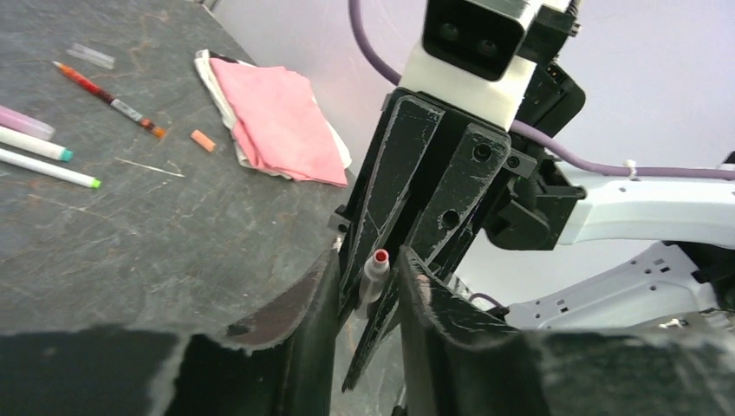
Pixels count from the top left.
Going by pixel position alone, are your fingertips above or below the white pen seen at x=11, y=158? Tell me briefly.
In the 2D image, the fingertips are below the white pen seen at x=11, y=158.
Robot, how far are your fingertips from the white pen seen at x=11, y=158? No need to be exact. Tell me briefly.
About 34 cm.
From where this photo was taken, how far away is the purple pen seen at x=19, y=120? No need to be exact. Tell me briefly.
The camera is 31 cm from the purple pen seen at x=19, y=120.
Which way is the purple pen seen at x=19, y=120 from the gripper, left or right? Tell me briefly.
Left!
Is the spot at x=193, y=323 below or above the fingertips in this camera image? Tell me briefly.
In the camera image, the spot at x=193, y=323 is below the fingertips.
